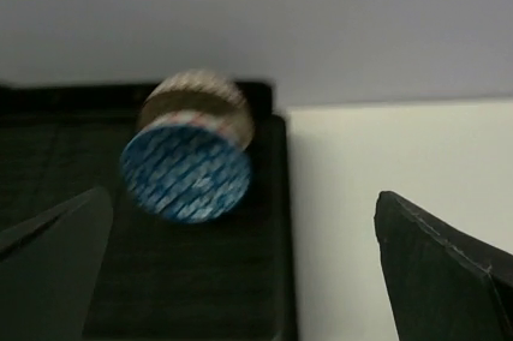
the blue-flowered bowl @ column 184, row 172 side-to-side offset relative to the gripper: left by 65mm
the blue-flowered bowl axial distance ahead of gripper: 184mm
